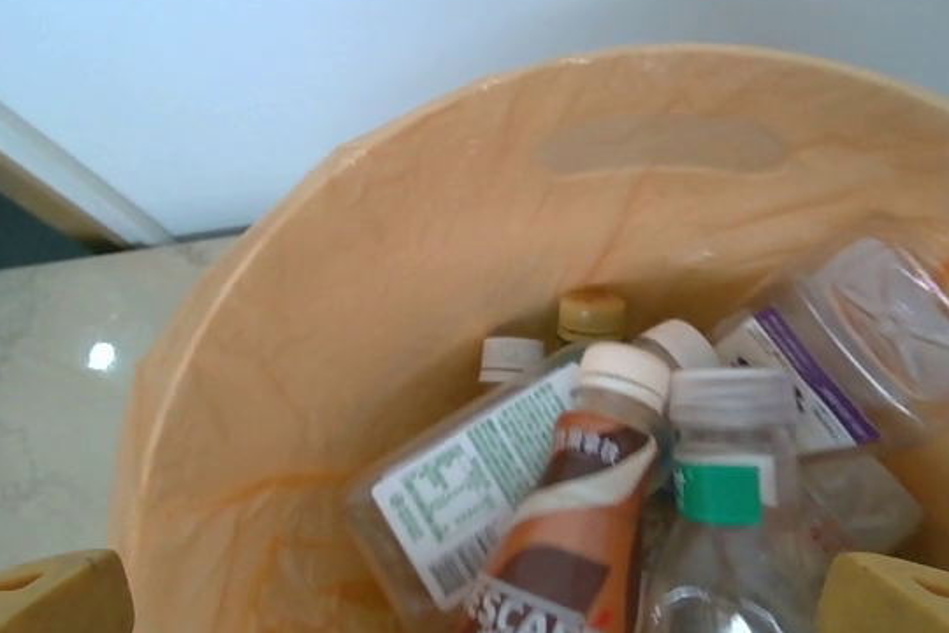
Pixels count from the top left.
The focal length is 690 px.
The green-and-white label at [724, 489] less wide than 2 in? yes
